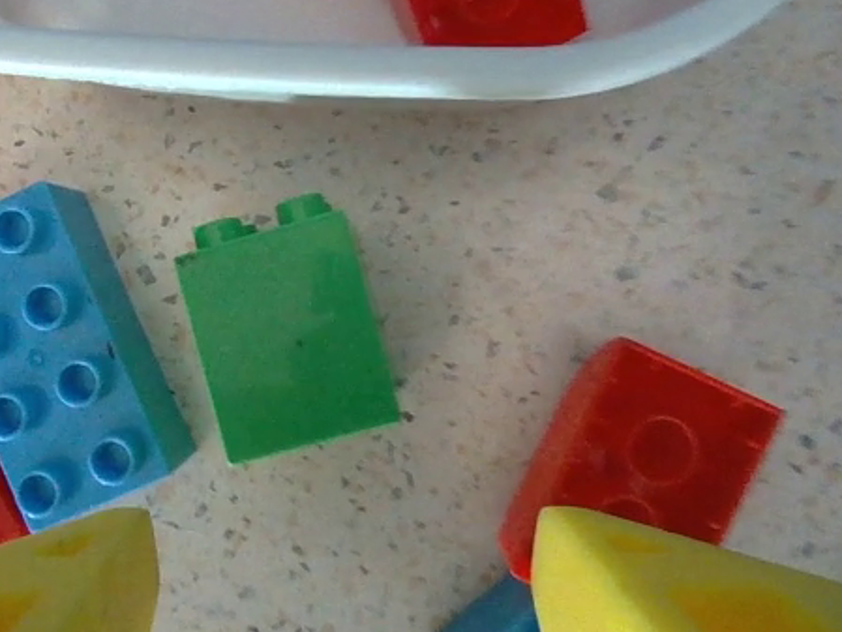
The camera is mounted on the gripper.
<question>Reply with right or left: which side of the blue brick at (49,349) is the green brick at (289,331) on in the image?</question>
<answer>right</answer>
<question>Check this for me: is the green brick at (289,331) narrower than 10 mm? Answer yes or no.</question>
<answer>No</answer>
